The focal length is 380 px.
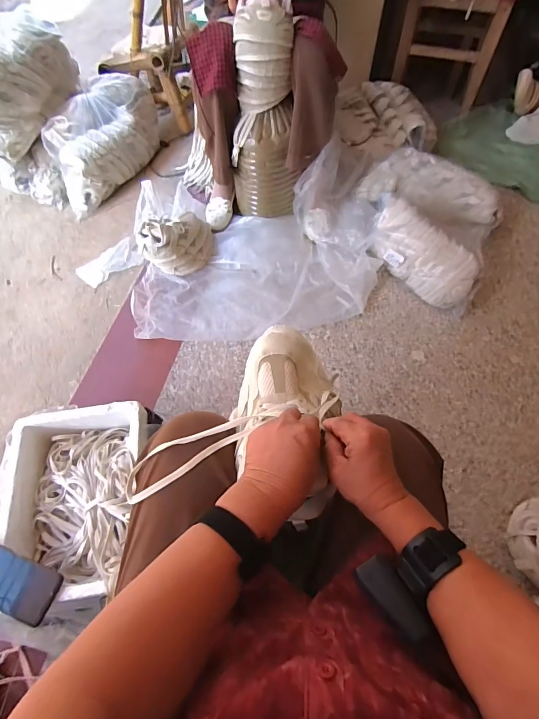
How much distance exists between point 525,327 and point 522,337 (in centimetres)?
3.5

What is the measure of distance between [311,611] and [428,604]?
10.3cm

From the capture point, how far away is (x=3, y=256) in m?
1.28

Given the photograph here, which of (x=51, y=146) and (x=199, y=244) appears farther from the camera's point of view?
(x=51, y=146)

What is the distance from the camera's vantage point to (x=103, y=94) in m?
1.27

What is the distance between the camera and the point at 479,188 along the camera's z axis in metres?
1.10

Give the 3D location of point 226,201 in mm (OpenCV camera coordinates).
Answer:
(-136, -498, 1186)

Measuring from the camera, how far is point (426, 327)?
1.05 metres

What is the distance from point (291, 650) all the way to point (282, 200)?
1.11 meters

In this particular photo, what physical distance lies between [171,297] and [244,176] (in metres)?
0.41

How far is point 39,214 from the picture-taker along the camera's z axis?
1374 millimetres

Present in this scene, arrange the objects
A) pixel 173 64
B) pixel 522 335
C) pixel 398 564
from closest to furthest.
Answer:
pixel 398 564
pixel 522 335
pixel 173 64

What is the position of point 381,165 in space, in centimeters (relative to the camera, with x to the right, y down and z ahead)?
(33.9, -58.8, 114.5)

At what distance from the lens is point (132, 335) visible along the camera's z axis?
1035 millimetres

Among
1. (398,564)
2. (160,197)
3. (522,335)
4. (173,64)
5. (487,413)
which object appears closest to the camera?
(398,564)

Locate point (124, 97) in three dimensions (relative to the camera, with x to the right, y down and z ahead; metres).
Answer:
(-0.502, -0.903, 1.298)

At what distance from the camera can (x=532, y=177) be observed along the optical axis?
4.327 feet

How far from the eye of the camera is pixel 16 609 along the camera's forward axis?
66.2cm

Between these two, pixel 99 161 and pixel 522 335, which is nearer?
pixel 522 335

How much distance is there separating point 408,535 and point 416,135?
1300mm

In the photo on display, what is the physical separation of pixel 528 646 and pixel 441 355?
0.81 metres

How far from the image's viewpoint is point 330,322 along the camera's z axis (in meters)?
1.05

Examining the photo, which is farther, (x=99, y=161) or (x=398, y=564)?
(x=99, y=161)
